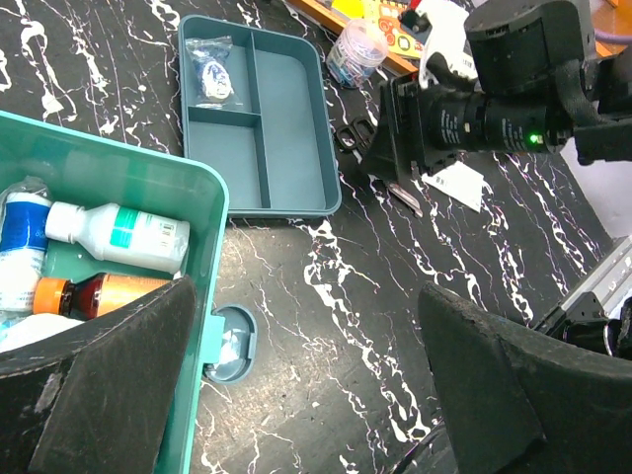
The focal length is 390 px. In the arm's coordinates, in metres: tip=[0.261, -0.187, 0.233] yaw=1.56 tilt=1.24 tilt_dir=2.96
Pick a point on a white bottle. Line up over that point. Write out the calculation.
White bottle: pixel (119, 234)
Going straight down, the gripper lands at: (229, 321)
Error right in the image ≈ -0.073 m
Error up in the image ≈ 0.066 m
Image right, in the arm's axes = (cos(yaw), sin(yaw)) = (cos(1.56), sin(1.56)) = (0.011, 1.000)
Image up, in the arm's axes = (-sin(yaw), cos(yaw)) = (-1.000, 0.011)
Move = error right × image right + error up × image up = -0.073 × (0.011, 1.000) + 0.066 × (-1.000, 0.011) = (-0.067, -0.072) m
Target = tip + move = (0.261, -0.187) + (-0.067, -0.072) = (0.194, -0.259) m
Distance to move = √((-0.067)² + (-0.072)²) = 0.098 m
Lined up before the move (within 0.02 m)? 0.098 ≥ 0.02, so no
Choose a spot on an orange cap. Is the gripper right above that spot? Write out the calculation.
Orange cap: pixel (49, 290)
Going straight down, the gripper lands at: (229, 321)
Error right in the image ≈ -0.111 m
Error up in the image ≈ 0.022 m
Image right, in the arm's axes = (cos(yaw), sin(yaw)) = (cos(1.56), sin(1.56)) = (0.011, 1.000)
Image up, in the arm's axes = (-sin(yaw), cos(yaw)) = (-1.000, 0.011)
Move = error right × image right + error up × image up = -0.111 × (0.011, 1.000) + 0.022 × (-1.000, 0.011) = (-0.023, -0.111) m
Target = tip + move = (0.261, -0.187) + (-0.023, -0.111) = (0.238, -0.298) m
Distance to move = √((-0.023)² + (-0.111)²) = 0.113 m
Lined up (within 0.02 m)? 0.113 ≥ 0.02, so no
